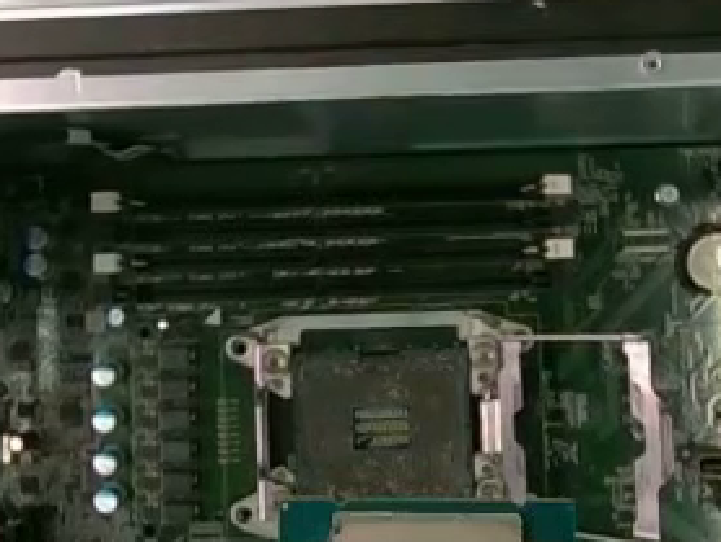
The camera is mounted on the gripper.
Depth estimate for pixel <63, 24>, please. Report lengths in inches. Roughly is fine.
8 in
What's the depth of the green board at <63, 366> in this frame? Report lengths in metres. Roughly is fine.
0.35 m
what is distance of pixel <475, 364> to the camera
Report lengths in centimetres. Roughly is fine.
34 cm
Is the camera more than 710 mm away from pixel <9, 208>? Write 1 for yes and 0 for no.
0
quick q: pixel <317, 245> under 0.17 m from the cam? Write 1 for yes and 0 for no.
0
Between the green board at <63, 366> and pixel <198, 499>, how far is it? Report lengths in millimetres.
64 mm
